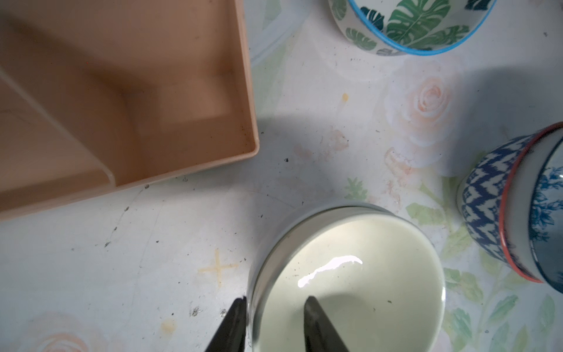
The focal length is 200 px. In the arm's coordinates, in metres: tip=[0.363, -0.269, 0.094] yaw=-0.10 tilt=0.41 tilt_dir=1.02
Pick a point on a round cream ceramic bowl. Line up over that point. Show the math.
Round cream ceramic bowl: pixel (354, 257)
Where the gripper would land: (260, 237)
Error right in the image ≈ 0.061 m
Error up in the image ≈ -0.002 m
Image right, in the arm's axes = (cos(yaw), sin(yaw)) = (cos(-0.10), sin(-0.10)) = (0.995, -0.100)
Image up, in the arm's axes = (-sin(yaw), cos(yaw)) = (0.100, 0.995)
Move = error right × image right + error up × image up = 0.061 × (0.995, -0.100) + (-0.002) × (0.100, 0.995) = (0.060, -0.008) m
New position = tip + move = (0.363, -0.269) + (0.060, -0.008) = (0.423, -0.277) m
Distance to move = √(0.060² + (-0.008)²) = 0.061 m
Lined up before moving (within 0.02 m)? 0.061 ≥ 0.02, so no
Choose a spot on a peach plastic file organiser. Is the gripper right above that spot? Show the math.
Peach plastic file organiser: pixel (127, 103)
Where the gripper would land: (260, 237)
Error right in the image ≈ -0.093 m
Error up in the image ≈ 0.100 m
Image right, in the arm's axes = (cos(yaw), sin(yaw)) = (cos(-0.10), sin(-0.10)) = (0.995, -0.100)
Image up, in the arm's axes = (-sin(yaw), cos(yaw)) = (0.100, 0.995)
Move = error right × image right + error up × image up = -0.093 × (0.995, -0.100) + 0.100 × (0.100, 0.995) = (-0.083, 0.109) m
New position = tip + move = (0.363, -0.269) + (-0.083, 0.109) = (0.280, -0.160) m
Distance to move = √((-0.083)² + 0.109²) = 0.137 m
Lined up (within 0.02 m)? 0.137 ≥ 0.02, so no
